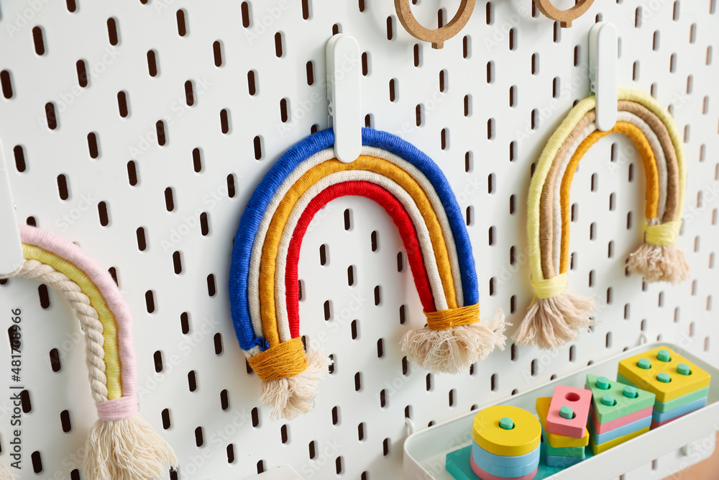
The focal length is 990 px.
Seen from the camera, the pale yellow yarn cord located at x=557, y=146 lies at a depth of 771 millimeters.
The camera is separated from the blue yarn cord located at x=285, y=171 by 668 millimeters.
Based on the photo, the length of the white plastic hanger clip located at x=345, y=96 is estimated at 88 millimeters.
